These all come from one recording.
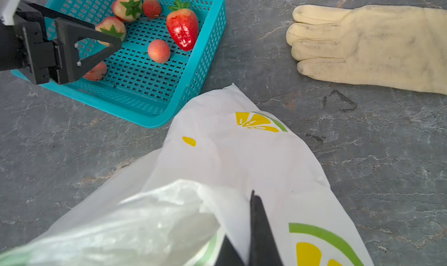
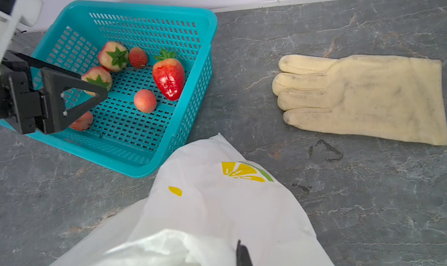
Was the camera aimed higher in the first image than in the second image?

no

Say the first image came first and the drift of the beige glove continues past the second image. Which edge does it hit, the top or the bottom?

the bottom

